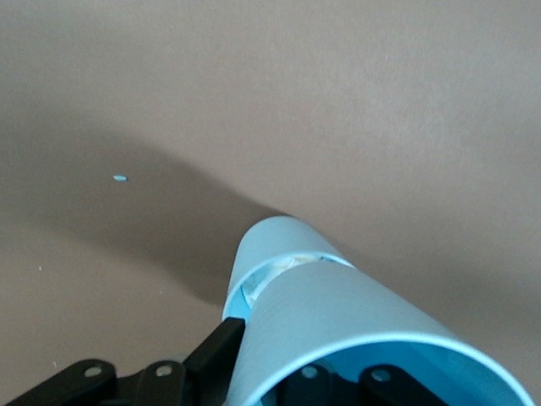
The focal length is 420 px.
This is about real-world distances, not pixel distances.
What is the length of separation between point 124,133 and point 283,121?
9.5 cm

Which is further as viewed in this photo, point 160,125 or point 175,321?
point 175,321

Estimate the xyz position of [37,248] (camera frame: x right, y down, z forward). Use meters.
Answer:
(-0.146, 0.029, 0.262)

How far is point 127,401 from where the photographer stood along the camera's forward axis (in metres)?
0.108

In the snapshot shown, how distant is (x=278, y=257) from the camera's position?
0.632ft

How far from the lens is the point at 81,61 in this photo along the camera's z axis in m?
0.234

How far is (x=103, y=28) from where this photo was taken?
23.0 centimetres

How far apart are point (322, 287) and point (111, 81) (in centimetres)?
17.3

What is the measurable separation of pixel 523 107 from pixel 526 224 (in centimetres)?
8.3

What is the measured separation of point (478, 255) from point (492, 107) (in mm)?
104

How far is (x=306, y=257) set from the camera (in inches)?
7.94

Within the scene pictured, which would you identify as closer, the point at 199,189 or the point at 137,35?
the point at 137,35

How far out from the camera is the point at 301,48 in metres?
0.244

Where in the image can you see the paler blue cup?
[248, 284]

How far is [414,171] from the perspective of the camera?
0.273 meters

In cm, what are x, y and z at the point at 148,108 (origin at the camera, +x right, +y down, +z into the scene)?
(-7.2, -5.5, 24.5)

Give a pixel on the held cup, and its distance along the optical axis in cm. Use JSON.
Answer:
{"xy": [356, 333], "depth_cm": 10.5}

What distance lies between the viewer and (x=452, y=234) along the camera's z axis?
29.0 cm

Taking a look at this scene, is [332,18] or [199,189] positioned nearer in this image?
[332,18]
